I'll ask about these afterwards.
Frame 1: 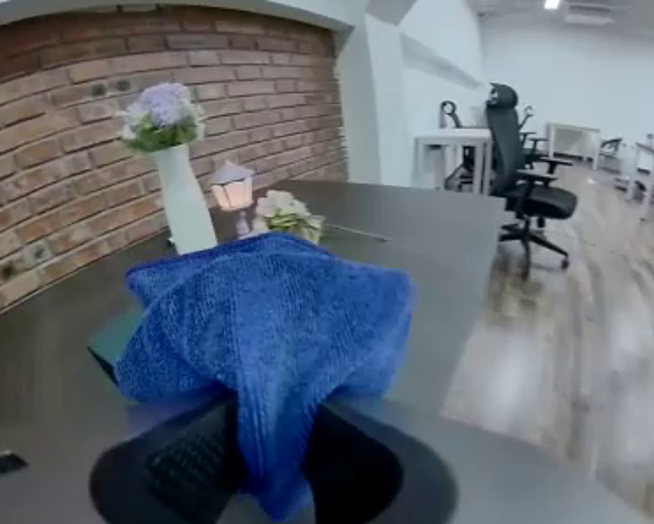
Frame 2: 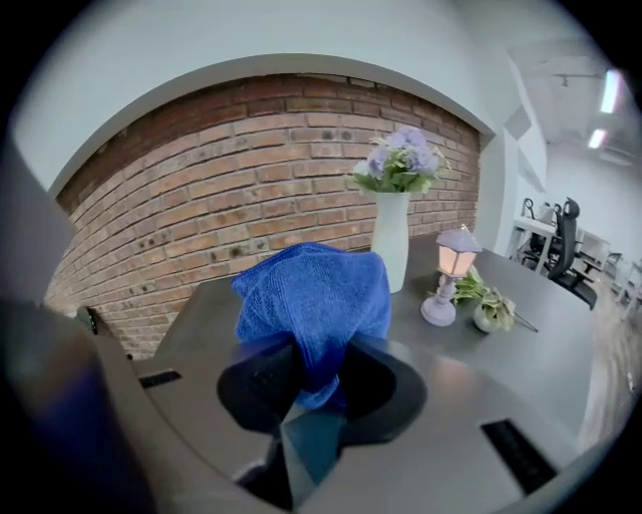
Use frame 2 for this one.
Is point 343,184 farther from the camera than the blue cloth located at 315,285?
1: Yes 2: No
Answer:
1
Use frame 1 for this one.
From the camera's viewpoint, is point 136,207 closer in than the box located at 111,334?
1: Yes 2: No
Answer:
2
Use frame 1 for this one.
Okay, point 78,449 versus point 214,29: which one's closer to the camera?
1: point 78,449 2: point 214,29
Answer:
1
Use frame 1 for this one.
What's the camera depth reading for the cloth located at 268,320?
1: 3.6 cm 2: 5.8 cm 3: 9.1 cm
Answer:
3
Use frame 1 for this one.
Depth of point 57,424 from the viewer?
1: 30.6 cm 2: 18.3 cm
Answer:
2
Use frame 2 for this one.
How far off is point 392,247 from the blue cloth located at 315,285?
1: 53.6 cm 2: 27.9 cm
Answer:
2
